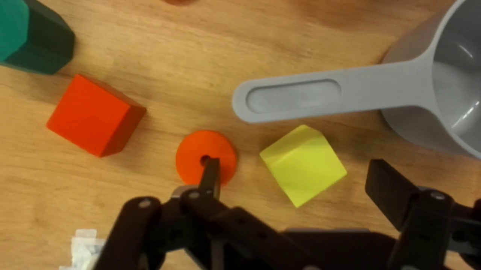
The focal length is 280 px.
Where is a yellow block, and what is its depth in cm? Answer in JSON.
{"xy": [308, 167], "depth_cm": 14.8}
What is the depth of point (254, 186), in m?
0.176
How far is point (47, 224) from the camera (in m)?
0.170
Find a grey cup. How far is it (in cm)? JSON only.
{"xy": [412, 128], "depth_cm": 14.8}
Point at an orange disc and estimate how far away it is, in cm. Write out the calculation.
Position in the image: (191, 154)
Opposite edges: (175, 156), (237, 159)
Size in the image = sqrt((237 - 175)**2 + (159 - 156)**2) = 62 px
True size ~ 3.6 cm
Depth = focal length * true size / size in the image = 280 * 3.6 / 62 = 16.3 cm
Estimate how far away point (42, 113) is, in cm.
16.7
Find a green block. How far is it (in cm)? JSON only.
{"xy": [46, 43], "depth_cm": 14.3}
